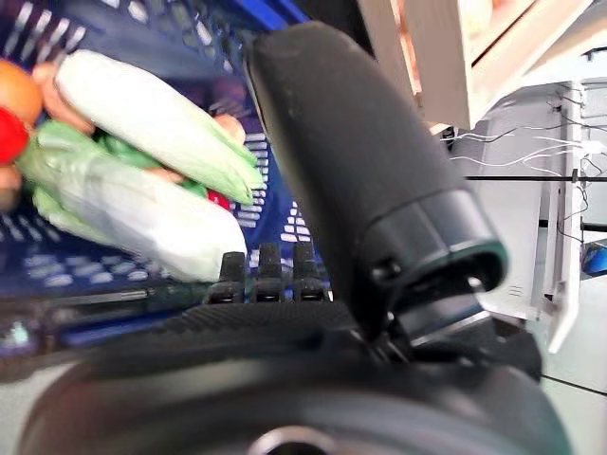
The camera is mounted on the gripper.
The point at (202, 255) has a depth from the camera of 220 millimeters.
